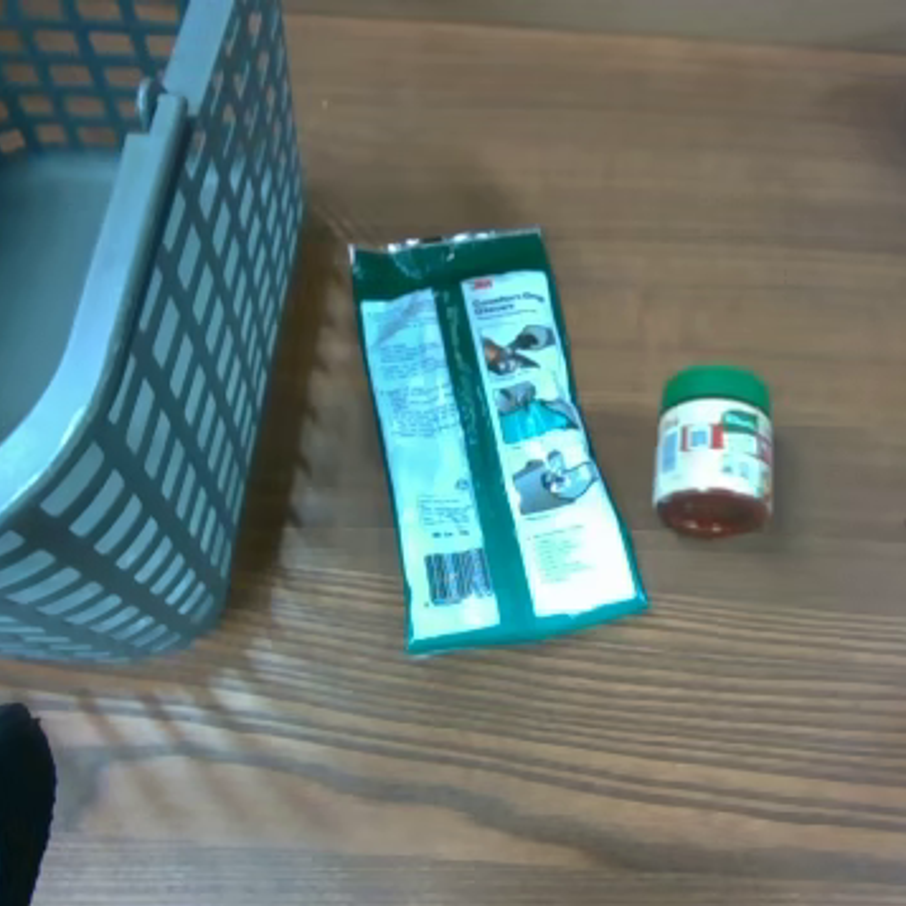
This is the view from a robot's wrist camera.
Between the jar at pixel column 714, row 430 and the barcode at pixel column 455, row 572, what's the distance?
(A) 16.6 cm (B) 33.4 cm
(A)
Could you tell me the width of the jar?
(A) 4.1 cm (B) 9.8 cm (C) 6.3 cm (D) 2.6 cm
(C)
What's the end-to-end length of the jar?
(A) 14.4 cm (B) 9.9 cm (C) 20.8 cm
(B)
